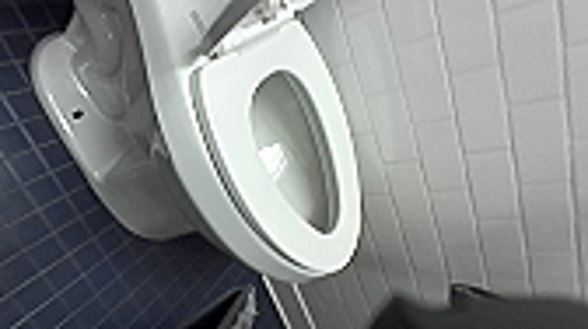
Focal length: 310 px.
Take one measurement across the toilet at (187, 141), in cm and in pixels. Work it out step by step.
True size ≈ 56.1 cm
Endpoints: (64, 141), (348, 141)
Size in the image = 348 − 64 = 284 px
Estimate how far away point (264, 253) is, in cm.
45.0
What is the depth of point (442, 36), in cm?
53.9
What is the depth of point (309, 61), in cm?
57.6
